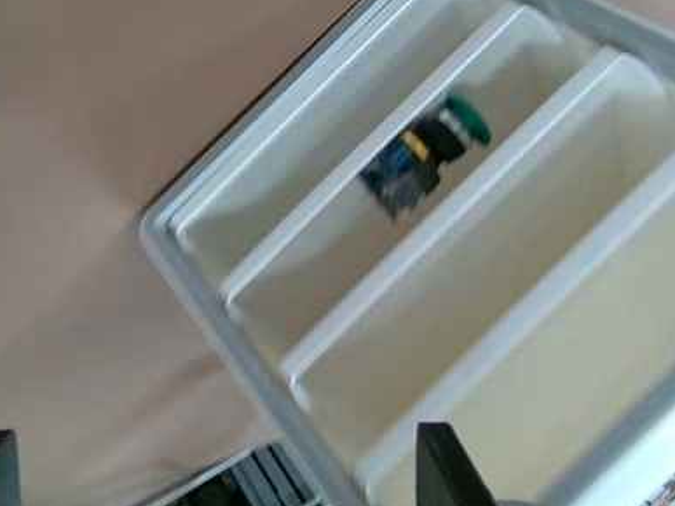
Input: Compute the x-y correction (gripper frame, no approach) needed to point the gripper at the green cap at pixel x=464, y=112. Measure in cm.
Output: 12.5 cm to the right, then 8.4 cm up
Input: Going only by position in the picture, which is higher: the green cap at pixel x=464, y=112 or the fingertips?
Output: the green cap at pixel x=464, y=112
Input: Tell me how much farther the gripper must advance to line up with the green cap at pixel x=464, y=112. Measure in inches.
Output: 9.0 in
